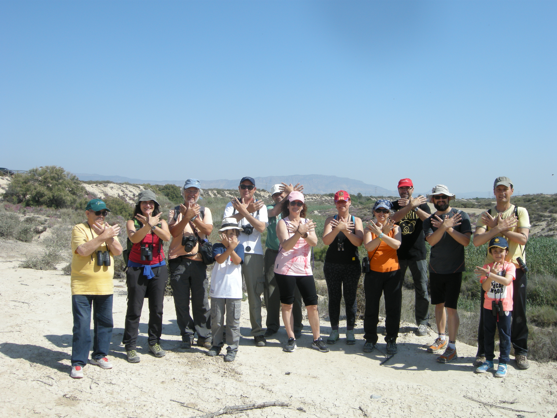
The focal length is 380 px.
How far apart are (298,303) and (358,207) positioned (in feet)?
130

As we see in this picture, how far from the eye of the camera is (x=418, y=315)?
19.2 ft

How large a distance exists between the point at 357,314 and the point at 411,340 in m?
1.29

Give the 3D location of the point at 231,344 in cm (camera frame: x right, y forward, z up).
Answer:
(-58, 467, -167)

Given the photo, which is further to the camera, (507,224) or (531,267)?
(531,267)

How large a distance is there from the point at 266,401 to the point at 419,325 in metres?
3.14

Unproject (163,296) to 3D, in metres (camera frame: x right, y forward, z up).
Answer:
(-1.51, 4.99, -1.15)

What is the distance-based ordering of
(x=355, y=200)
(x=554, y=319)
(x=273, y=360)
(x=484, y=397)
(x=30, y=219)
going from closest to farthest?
(x=484, y=397) < (x=273, y=360) < (x=554, y=319) < (x=30, y=219) < (x=355, y=200)

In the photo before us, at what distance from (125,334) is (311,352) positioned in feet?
7.69

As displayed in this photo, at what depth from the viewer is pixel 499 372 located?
429 centimetres

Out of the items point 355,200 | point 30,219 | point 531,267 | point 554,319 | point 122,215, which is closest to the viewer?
point 554,319

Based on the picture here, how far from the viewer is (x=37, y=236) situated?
15.6m

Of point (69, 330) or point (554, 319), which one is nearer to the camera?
point (69, 330)

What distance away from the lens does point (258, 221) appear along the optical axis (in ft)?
16.2

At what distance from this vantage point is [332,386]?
13.4ft

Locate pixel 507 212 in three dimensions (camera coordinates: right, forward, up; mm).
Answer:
(2717, 4508, -42)

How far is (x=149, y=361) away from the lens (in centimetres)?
452

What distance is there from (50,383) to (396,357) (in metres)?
4.00

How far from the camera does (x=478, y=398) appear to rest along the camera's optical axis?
12.7 ft

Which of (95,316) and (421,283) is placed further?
(421,283)

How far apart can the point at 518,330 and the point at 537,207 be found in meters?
28.9

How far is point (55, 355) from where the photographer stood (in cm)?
452

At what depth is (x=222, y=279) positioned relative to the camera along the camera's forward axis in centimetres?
468
